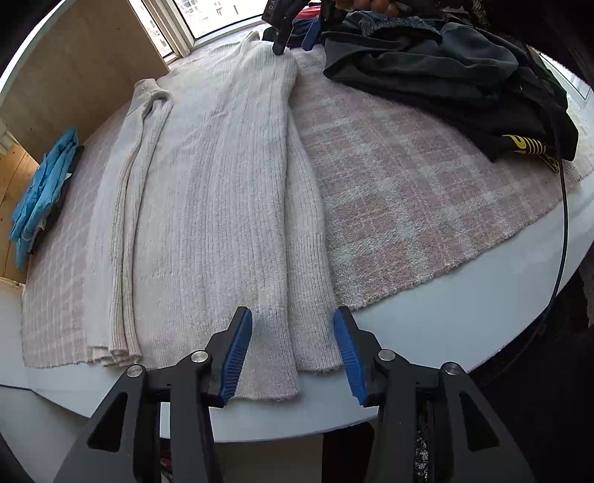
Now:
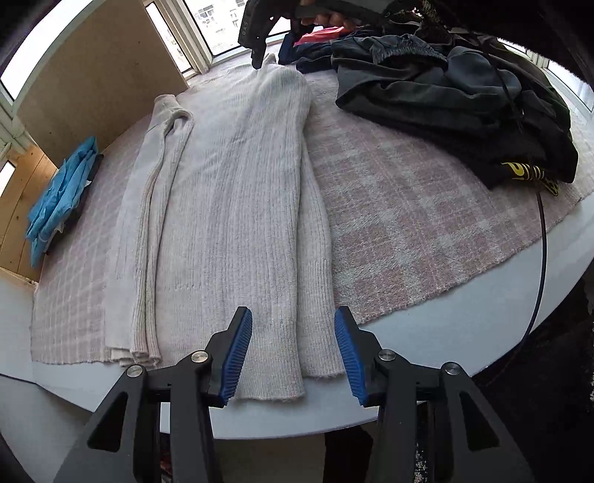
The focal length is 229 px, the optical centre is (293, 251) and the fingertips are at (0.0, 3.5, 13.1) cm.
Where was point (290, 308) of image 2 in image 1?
[280, 292]
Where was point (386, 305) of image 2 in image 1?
[390, 285]
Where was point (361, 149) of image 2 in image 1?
[352, 117]
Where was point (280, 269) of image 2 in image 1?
[266, 247]
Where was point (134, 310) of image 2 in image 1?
[111, 304]
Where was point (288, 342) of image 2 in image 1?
[279, 332]
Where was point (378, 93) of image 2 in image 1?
[369, 62]
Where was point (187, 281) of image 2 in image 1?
[165, 267]
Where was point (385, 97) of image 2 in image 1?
[377, 67]
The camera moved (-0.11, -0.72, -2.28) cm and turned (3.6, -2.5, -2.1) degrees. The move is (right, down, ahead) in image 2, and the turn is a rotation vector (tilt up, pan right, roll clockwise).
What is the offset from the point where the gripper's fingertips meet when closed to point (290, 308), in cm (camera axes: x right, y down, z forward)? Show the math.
In image 1: (280, 292)
Lens distortion: small
Without the rotation = (280, 292) rotated by (-3.6, 2.5, 2.1) degrees = (288, 307)
Shift in x = 288 - 290 = -2 px, too small to triangulate
Estimated depth ≈ 15.5 cm
Right of the camera = (x - centre x) · depth / focal length = (290 - 293) · 15.5 / 229 = -0.2 cm
Down from the camera = (y - centre y) · depth / focal length = (308 - 251) · 15.5 / 229 = 3.9 cm
Offset = (right, down, depth) - fingertips = (-0.2, 3.9, 15.5) - (0.0, 3.5, 13.1) = (-0.2, 0.4, 2.4) cm
Would the fingertips close on that exact spot? no
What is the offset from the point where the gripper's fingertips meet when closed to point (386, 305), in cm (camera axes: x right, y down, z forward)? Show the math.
In image 1: (390, 285)
Lens distortion: too large to triangulate
Estimated depth ≈ 15.6 cm
Right of the camera ≈ 6.8 cm
Down from the camera ≈ 4.0 cm
Offset = (right, down, depth) - fingertips = (6.8, 4.0, 15.6) - (0.0, 3.5, 13.1) = (6.8, 0.5, 2.5) cm
Would the fingertips close on that exact spot? no
